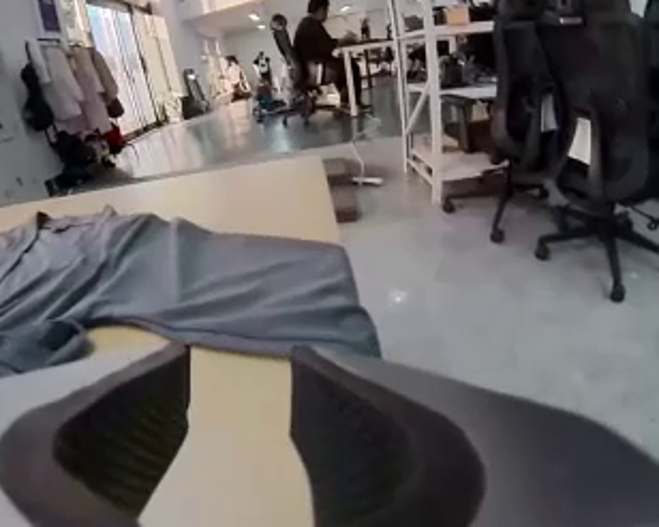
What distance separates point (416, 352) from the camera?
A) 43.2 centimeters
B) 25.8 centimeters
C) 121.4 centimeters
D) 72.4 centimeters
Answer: C) 121.4 centimeters
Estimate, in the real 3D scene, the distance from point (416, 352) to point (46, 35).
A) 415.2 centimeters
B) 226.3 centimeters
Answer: A) 415.2 centimeters
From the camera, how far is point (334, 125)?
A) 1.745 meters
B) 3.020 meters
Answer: B) 3.020 meters
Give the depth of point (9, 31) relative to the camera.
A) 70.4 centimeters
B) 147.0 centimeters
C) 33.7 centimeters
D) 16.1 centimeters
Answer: B) 147.0 centimeters
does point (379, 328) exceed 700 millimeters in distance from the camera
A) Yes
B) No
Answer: A) Yes
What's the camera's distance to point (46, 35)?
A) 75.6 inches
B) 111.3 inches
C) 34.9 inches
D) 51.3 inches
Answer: A) 75.6 inches
